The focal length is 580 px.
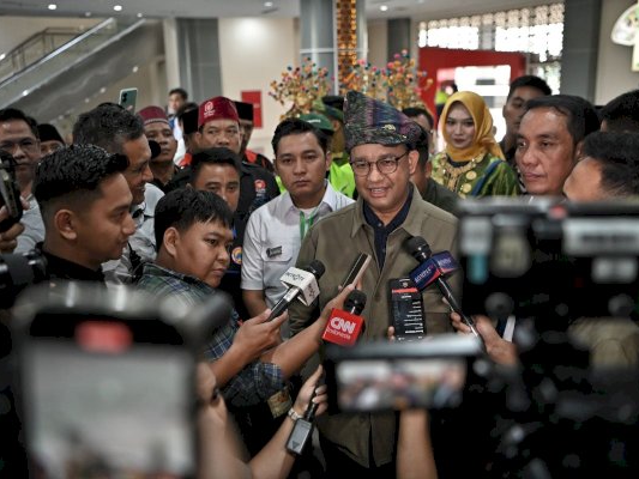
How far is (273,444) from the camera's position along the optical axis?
106 centimetres

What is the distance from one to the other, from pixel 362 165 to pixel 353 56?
642 centimetres

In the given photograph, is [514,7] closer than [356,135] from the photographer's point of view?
No

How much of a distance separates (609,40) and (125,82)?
8559 mm

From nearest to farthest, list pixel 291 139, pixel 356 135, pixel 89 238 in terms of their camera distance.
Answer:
pixel 89 238 < pixel 356 135 < pixel 291 139

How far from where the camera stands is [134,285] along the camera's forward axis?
1287 mm

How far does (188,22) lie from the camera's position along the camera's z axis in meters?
10.5

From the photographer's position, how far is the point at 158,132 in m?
3.13

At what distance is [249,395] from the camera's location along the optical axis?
1.23m

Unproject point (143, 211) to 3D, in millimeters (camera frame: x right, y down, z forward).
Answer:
(-631, -101, 2086)

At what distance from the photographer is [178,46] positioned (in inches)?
421

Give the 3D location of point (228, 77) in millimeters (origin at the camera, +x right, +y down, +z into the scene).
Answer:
(-1727, -3079, 11055)

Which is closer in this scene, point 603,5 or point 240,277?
point 240,277

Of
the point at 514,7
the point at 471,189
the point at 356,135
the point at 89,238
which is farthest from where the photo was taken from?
the point at 514,7

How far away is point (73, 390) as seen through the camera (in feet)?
1.79

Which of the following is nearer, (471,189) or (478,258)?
(478,258)

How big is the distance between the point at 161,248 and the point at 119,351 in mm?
909

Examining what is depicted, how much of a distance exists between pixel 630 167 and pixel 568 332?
14.2 inches

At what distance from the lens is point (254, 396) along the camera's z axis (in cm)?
123

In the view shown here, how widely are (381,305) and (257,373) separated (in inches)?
13.9

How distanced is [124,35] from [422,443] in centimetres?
1098

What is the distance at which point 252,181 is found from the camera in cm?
273

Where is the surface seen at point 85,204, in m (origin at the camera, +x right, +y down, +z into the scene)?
(-0.48, -0.07, 1.20)
